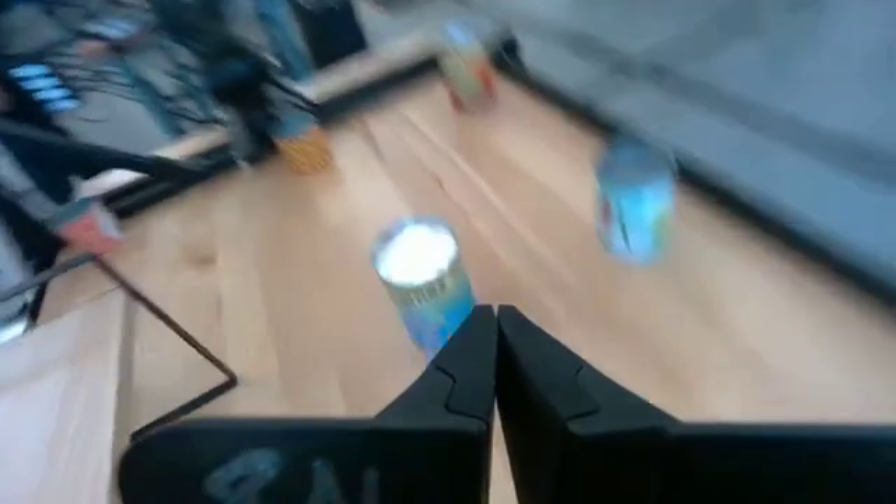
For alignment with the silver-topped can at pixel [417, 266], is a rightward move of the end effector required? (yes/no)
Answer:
no
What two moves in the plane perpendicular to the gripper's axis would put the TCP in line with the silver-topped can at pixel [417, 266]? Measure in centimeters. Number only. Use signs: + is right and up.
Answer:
-3.1, -7.1
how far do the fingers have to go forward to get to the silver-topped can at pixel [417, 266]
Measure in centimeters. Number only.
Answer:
20.9
